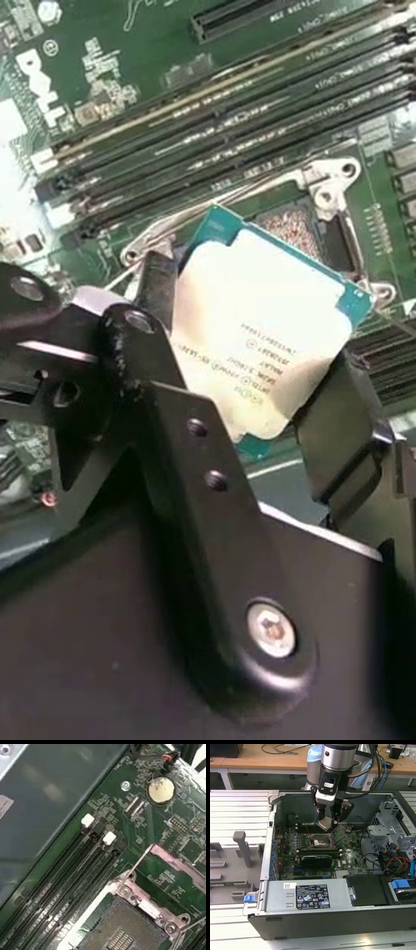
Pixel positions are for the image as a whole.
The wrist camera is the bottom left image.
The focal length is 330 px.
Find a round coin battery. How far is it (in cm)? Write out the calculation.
Location: (162, 789)
Endpoints: (161, 776), (161, 805)
Size in the image = 805 − 776 = 29 px
Real size ≈ 2.2 cm
Depth = focal length × real size ÷ size in the image = 330 × 2.2 ÷ 29 = 25.0 cm
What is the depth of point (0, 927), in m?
0.263
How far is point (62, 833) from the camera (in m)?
0.260
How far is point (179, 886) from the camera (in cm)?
26.5
